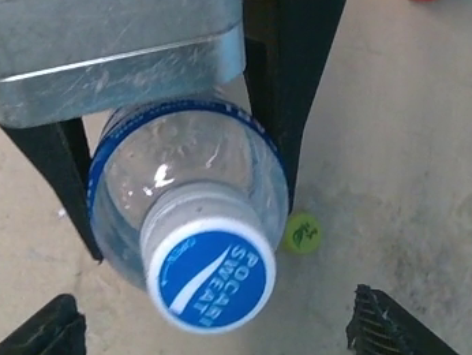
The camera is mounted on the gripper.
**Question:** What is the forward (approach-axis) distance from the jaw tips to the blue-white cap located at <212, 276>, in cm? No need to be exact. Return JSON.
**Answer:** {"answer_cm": 2}

